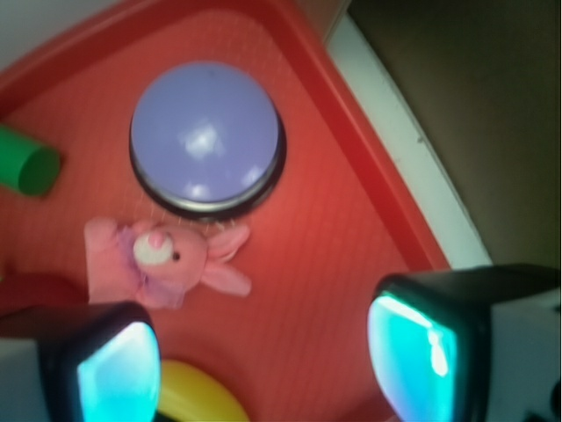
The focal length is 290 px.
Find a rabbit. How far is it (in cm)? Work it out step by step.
Position in the image: (163, 260)
Endpoints: (87, 260), (234, 268)
Span in the image = √((234 - 87)² + (268 - 260)²) = 147 px
Real span ≈ 7.2 cm
Depth = focal length · real span / span in the image = 290 · 7.2 / 147 = 14.2 cm
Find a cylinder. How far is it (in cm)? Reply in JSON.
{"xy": [26, 163], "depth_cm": 13.6}
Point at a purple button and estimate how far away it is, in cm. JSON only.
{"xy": [205, 137], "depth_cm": 13.3}
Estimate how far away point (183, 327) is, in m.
0.166
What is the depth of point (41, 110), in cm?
16.3
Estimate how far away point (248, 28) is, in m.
0.178
